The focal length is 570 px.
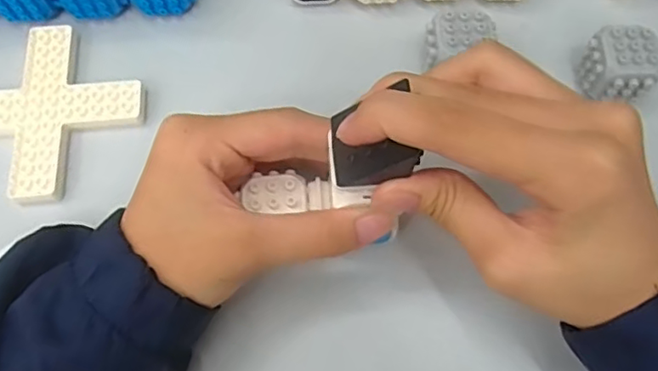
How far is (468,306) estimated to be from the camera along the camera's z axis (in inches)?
10.91

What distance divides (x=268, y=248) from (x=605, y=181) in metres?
0.12

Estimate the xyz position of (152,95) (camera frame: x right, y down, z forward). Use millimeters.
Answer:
(-99, -51, 324)

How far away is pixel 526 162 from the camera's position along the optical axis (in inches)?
6.82

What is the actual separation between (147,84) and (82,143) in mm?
47

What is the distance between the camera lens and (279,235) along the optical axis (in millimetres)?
223

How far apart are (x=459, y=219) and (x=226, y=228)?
8.8 cm

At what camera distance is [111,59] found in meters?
0.33

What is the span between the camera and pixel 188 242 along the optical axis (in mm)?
221

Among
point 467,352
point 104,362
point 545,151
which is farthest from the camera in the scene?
point 467,352

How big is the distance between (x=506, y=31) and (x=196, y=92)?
0.19m

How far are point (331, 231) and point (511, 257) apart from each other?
2.74 inches

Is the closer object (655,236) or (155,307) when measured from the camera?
(655,236)

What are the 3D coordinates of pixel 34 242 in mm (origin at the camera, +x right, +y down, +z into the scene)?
(-131, 25, 261)

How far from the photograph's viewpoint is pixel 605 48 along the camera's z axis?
11.45 inches

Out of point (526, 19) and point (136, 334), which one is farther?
point (526, 19)

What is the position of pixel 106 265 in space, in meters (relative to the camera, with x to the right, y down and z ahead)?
(-0.084, 0.030, 0.221)

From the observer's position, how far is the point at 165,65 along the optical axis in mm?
330

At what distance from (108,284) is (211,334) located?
0.07 metres

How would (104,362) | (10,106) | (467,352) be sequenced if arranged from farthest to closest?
(10,106)
(467,352)
(104,362)

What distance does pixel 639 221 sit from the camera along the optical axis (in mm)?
181

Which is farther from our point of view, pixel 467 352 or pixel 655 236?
pixel 467 352

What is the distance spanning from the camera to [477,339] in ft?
0.89
